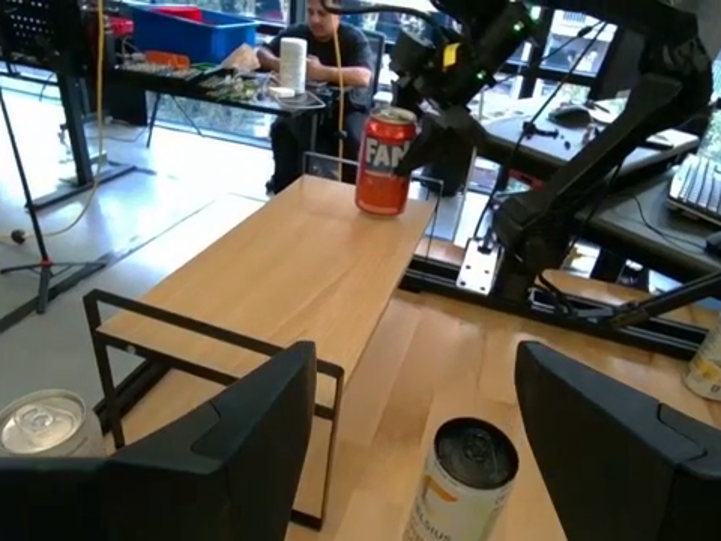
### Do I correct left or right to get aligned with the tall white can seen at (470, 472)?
Should be right.

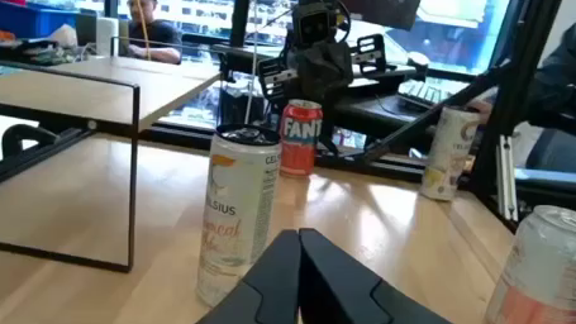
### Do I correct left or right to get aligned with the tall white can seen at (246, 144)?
Should be left.

